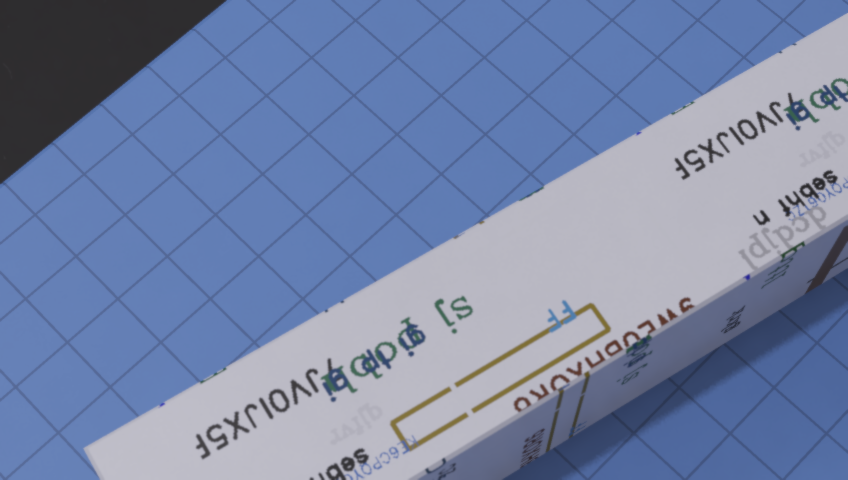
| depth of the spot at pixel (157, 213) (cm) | 37.7 |
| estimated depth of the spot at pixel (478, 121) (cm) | 38.7 |
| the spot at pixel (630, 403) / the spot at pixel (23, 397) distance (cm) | 14.0 |
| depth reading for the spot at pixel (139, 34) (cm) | 122.7 |
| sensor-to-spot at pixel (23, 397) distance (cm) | 35.9 |
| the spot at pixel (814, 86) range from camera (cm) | 33.9 |
